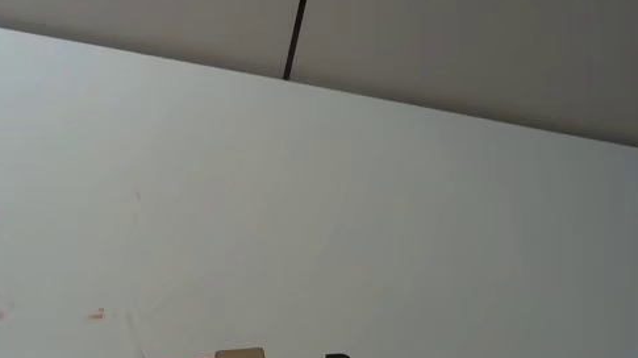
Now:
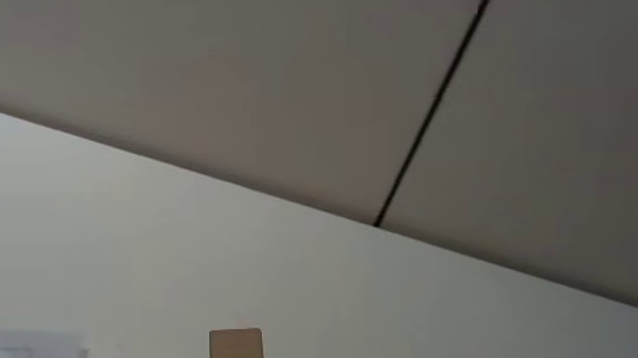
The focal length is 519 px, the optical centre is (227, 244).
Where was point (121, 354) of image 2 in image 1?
[12, 242]
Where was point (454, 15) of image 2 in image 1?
out of view
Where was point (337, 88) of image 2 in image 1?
out of view
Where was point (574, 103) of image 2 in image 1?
out of view
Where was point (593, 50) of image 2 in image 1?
out of view
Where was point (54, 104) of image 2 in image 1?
out of view
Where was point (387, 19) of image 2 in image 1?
out of view
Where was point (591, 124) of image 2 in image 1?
out of view
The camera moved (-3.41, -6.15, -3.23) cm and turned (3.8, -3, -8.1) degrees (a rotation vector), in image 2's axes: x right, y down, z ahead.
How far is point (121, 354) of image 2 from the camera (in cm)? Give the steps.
Same point in image 1: (12, 242)
Lens distortion: small
Corrected for the turn = (12, 242) rotated by (-3.8, 3, 8.1) degrees = (43, 248)
Disparity in y = 248 - 354 = -106 px
Pixels from centre = 248 - 244 = 4 px
Depth = (focal length * move down - pixels from centre * move ahead) / disparity = (519 * (-6.15) - 4 * (-3.23)) / (-106) = (-3191.85 - (-12.92)) / (-106) = -3178.93 / (-106) = 30.0 cm
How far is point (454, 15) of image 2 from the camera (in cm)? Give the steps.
Same point in image 1: out of view, so can't triangulate
Estimated depth: about 32.4 cm
